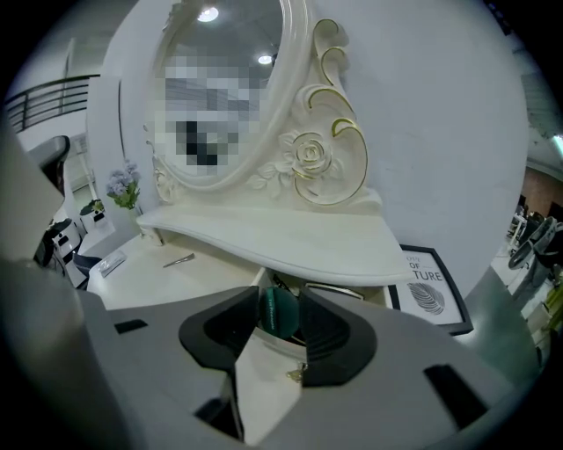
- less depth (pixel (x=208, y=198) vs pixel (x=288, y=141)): pixel (x=288, y=141)
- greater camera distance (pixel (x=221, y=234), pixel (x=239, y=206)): pixel (x=239, y=206)
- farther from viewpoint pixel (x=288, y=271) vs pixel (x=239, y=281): pixel (x=239, y=281)
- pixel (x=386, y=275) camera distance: 0.11 m
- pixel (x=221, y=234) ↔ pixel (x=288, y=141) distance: 0.18 m
